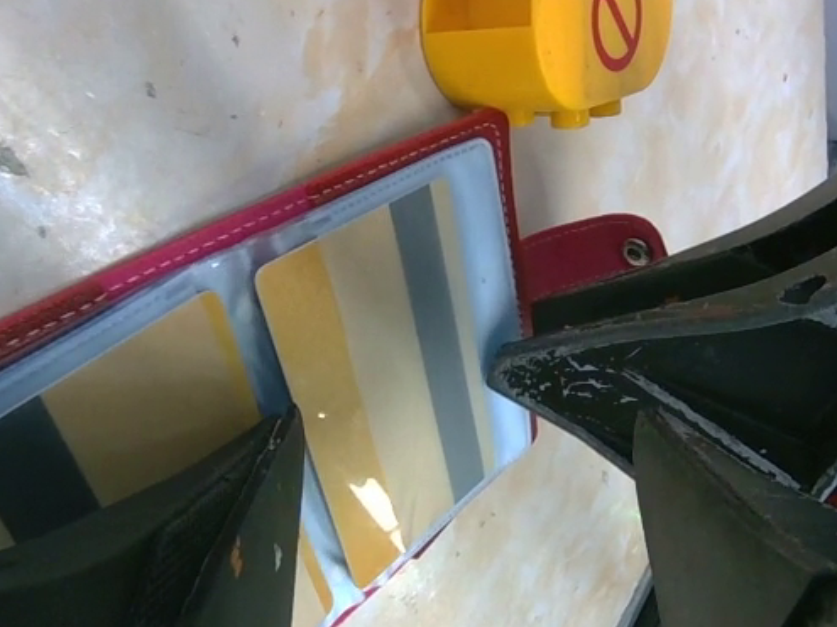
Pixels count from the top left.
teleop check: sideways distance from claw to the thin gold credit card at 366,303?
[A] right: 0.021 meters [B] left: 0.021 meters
[B] left: 0.021 meters
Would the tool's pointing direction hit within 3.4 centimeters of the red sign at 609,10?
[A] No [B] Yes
[A] No
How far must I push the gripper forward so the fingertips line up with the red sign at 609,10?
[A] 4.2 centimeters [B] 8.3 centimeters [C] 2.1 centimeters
[B] 8.3 centimeters
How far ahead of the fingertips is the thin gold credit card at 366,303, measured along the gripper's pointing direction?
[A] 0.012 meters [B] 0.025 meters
[B] 0.025 meters
